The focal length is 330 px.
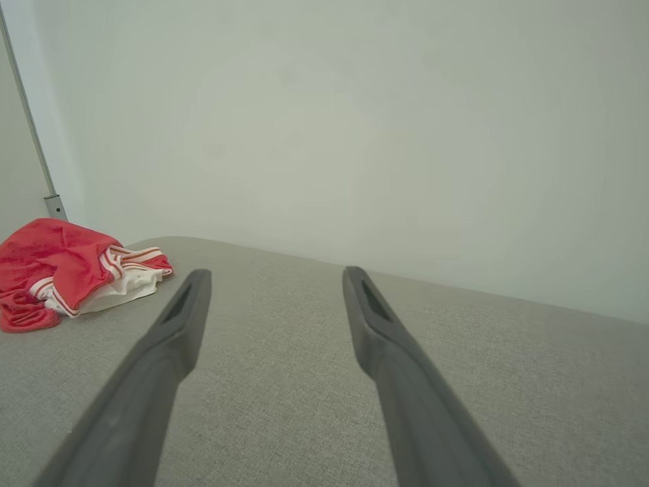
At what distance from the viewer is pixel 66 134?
3.135 ft

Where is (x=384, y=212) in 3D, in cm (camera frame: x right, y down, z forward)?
(10.6, -5.5, 61.2)

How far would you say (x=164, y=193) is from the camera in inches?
33.34

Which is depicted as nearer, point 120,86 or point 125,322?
point 125,322

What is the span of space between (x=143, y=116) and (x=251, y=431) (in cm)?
82.9

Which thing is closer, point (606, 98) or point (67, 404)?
point (67, 404)

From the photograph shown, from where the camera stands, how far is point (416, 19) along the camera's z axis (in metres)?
0.508

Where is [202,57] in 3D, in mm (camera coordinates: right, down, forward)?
(-250, -383, 677)

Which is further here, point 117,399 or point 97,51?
point 97,51

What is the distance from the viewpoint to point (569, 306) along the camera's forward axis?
1.738 ft

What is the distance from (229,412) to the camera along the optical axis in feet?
0.783

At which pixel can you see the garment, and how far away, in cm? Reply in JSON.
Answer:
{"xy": [59, 274], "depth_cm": 35.4}

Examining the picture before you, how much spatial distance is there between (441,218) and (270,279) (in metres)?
0.310

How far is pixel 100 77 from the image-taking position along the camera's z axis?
0.818m

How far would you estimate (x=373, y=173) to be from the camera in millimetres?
599

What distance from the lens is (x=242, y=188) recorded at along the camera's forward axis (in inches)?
28.83

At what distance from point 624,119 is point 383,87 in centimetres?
31.4

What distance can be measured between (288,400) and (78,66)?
1.057 m
